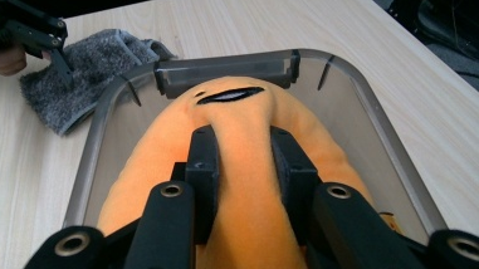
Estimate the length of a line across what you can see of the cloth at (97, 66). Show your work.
Actual span ≈ 15.1 cm
Opposite edges: (35, 111), (137, 39)
Span in pixels = sqrt((137 - 35)^2 + (111 - 39)^2) = 125 px
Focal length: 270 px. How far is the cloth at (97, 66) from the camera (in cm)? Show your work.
Depth = focal length * actual span / span in pixels = 270 * 15.1 / 125 = 32.6 cm
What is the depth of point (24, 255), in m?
0.244
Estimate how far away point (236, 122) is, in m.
0.107
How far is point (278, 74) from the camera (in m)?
0.190
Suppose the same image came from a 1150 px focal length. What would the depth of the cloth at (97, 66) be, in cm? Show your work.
Depth = focal length * actual span / span in pixels = 1150 * 15.1 / 125 = 138.9 cm
